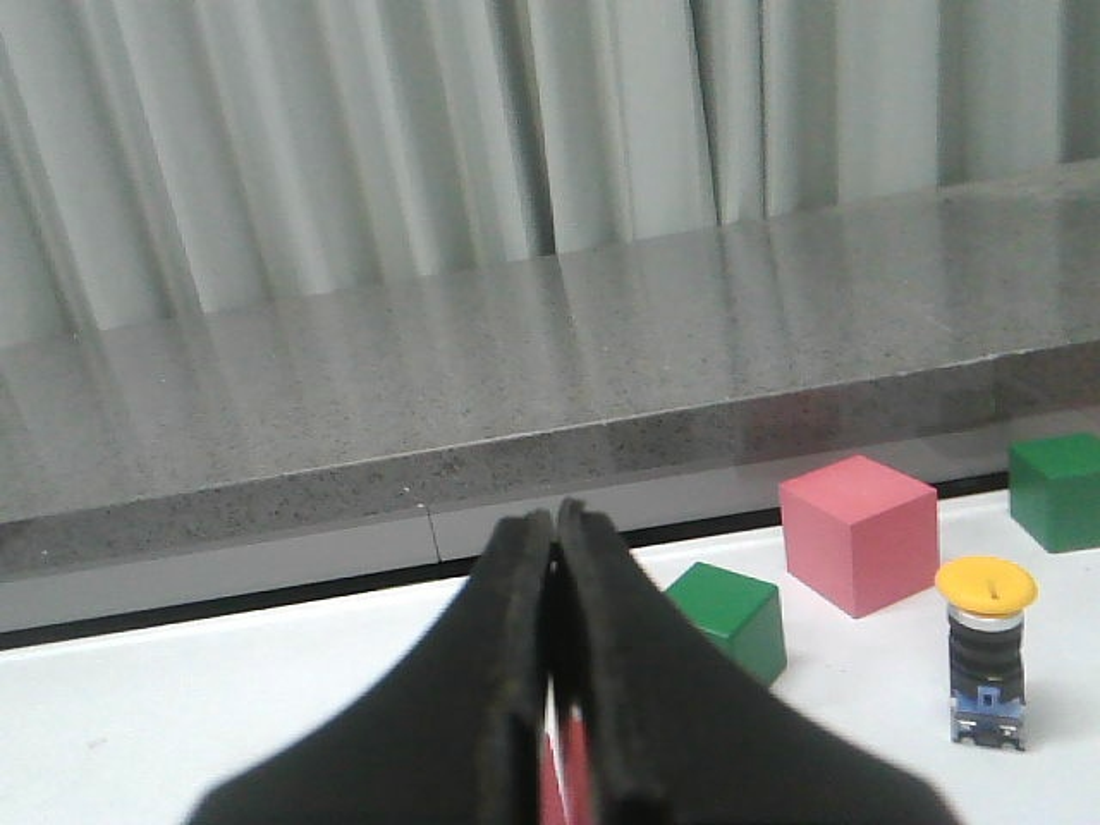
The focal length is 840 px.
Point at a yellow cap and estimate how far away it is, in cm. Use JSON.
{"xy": [983, 585], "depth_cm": 35.4}
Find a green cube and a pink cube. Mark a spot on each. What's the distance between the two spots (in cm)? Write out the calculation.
Green cube: at (734, 611), depth ≈ 41.3 cm
Pink cube: at (861, 531), depth ≈ 45.3 cm
Difference across the image ≈ 8.3 cm
Depth difference = 45.3 − 41.3 = 4.0 cm
Distance = √(difference across the image² + depth difference²) = √(8.3² + 4.0²) = 9.2 cm
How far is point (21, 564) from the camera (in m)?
0.575
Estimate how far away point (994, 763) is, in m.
0.362
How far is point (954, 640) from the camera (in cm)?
36.7
